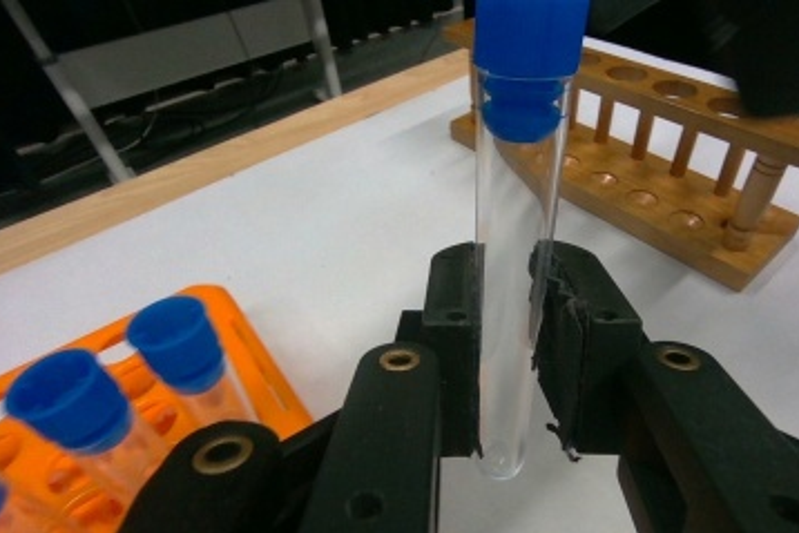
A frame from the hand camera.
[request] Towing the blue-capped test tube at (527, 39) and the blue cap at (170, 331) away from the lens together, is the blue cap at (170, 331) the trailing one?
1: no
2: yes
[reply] 1
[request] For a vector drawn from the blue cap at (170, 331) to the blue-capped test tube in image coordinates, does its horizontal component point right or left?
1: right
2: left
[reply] 1
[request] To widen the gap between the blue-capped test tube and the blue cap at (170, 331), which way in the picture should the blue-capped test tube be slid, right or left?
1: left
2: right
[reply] 2
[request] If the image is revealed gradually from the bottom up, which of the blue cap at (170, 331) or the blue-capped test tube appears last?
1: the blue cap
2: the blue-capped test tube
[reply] 2
